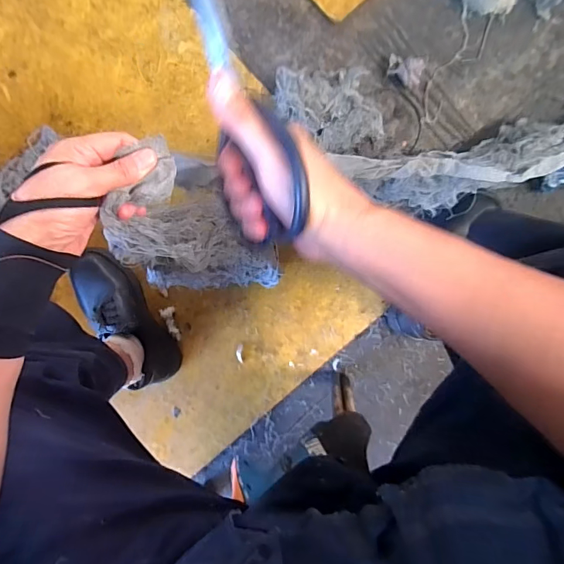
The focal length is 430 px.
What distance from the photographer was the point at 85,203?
28.9 centimetres

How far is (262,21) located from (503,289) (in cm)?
64.3

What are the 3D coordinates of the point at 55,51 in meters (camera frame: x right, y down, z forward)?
(-0.388, -0.394, 0.704)

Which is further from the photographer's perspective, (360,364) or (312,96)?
(360,364)

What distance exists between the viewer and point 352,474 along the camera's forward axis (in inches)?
16.54

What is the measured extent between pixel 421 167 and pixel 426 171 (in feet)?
0.051

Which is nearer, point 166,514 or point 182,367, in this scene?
point 166,514

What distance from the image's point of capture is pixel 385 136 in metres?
0.717

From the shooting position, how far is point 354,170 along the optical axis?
0.549 metres

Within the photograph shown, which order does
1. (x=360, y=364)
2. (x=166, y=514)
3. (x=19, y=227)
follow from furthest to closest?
(x=360, y=364), (x=166, y=514), (x=19, y=227)

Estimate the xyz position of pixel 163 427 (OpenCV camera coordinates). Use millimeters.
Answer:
(-224, 271, 805)

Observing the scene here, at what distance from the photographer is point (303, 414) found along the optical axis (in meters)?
0.795

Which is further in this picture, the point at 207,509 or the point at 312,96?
the point at 312,96

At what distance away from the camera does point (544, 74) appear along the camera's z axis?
70.4 centimetres

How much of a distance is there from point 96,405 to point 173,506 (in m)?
0.124

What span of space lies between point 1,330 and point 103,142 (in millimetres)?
151

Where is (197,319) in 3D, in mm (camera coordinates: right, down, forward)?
(-155, 67, 776)

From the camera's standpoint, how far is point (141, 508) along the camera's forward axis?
391mm

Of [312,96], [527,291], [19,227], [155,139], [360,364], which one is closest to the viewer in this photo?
[527,291]

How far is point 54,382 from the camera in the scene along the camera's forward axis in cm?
37.8

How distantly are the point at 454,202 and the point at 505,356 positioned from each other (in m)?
0.500

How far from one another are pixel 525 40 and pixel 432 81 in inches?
6.06

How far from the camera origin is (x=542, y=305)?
0.240m
